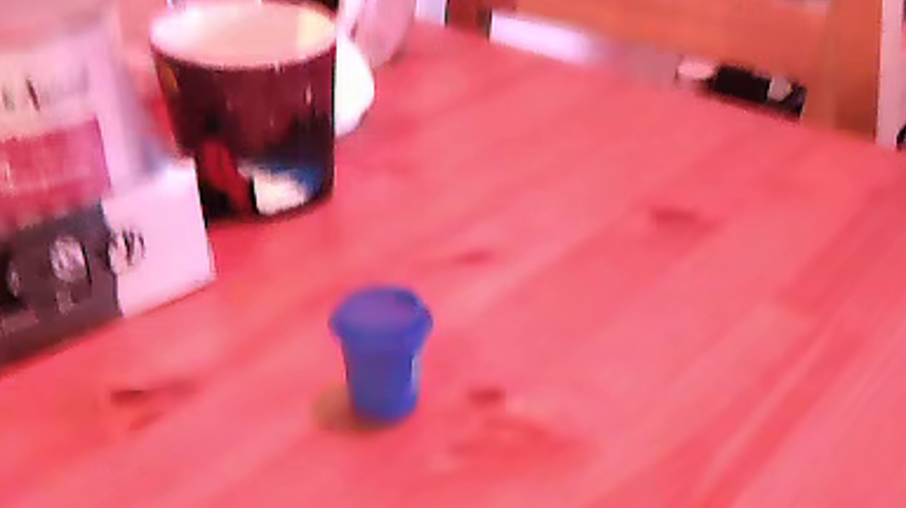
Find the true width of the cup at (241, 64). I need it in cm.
Width-wise, the cup at (241, 64) comes in at 7.2 centimetres.

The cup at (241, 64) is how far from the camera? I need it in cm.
In camera coordinates, the cup at (241, 64) has a depth of 44.9 centimetres.

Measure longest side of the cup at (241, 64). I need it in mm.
The span of the cup at (241, 64) along its longest direction is 105 millimetres.

